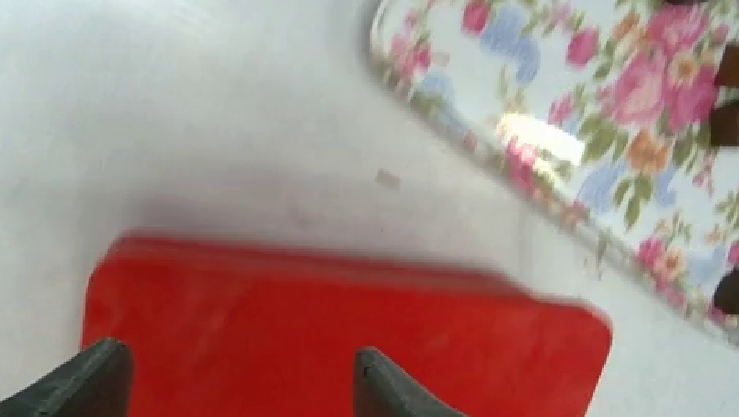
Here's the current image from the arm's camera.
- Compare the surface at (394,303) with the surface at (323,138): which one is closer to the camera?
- The surface at (394,303)
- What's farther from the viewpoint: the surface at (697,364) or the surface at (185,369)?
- The surface at (697,364)
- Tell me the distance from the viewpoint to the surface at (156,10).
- 0.257 m
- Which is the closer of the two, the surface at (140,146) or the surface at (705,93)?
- The surface at (140,146)
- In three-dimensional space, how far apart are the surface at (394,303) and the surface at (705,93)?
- 0.204 m
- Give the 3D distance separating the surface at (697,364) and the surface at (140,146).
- 0.330 m
